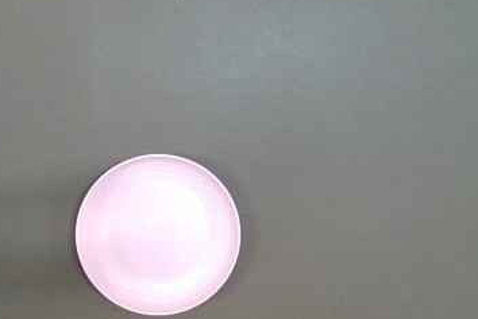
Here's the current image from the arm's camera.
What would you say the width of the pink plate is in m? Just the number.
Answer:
0.196
